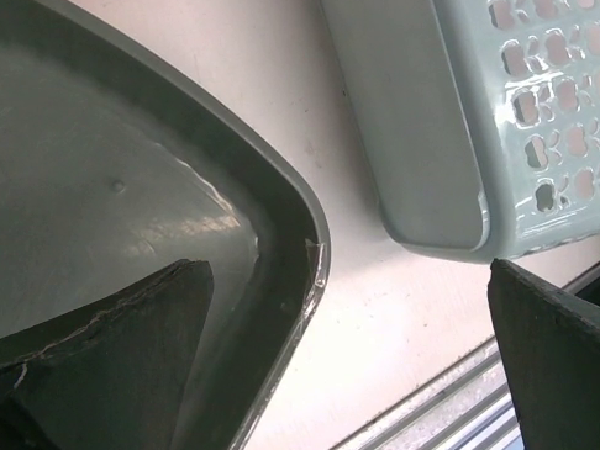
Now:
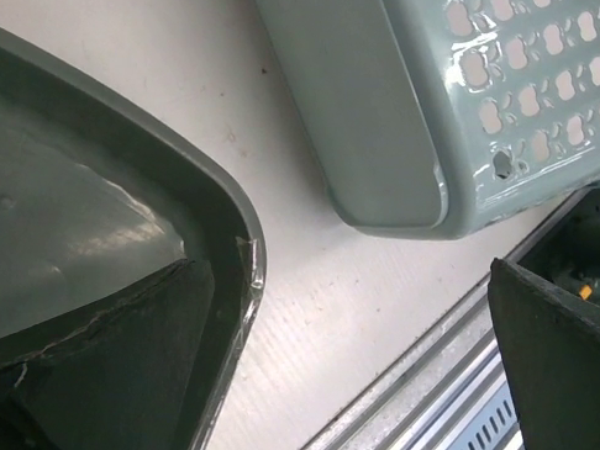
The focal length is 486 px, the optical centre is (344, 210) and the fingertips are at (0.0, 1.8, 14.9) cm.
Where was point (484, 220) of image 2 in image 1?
[522, 249]
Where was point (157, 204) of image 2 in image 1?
[240, 202]
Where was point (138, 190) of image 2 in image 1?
[226, 189]
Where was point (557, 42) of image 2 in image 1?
out of view
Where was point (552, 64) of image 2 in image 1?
out of view
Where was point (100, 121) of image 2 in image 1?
[201, 125]
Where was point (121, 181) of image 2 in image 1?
[213, 180]
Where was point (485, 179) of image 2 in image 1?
[527, 210]
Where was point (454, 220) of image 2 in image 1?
[494, 246]
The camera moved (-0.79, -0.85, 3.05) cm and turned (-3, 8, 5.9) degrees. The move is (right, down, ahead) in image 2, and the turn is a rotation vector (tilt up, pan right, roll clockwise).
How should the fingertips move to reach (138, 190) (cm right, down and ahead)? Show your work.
In image 1: (226, 189)
Lens distortion: small
Without the rotation = (226, 189) rotated by (3, -8, -5.9) degrees = (148, 178)
Shift in y = 178 - 190 = -12 px
Pixels from centre = 178 - 210 = -32 px
Depth = (focal length * move down - pixels from centre * move ahead) / shift = (486 * (-0.85) - (-32) * 3.05) / (-12) = (-413.1 - (-97.6)) / (-12) = -315.5 / (-12) = 26.3 cm
Right of the camera = (x - centre x) * depth / focal length = (138 - 344) * 26.3 / 486 = -11.1 cm
Down from the camera = (y - centre y) * depth / focal length = (190 - 210) * 26.3 / 486 = -1.1 cm
From the fingertips = (right, down, depth) - fingertips = (-11.1, -1.1, 26.3) - (0.0, 1.8, 14.9) = (-11.1, -2.9, 11.4) cm
Is that point where the fingertips would close? no
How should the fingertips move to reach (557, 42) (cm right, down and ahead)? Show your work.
In image 1: out of view, so can't triangulate
Depth ≈ 22.3 cm
Right of the camera ≈ 9.9 cm
Down from the camera ≈ -7.8 cm
From the fingertips = (right, down, depth) - fingertips = (9.9, -7.8, 22.3) - (0.0, 1.8, 14.9) = (9.9, -9.6, 7.4) cm
Is that point where the fingertips would close? no
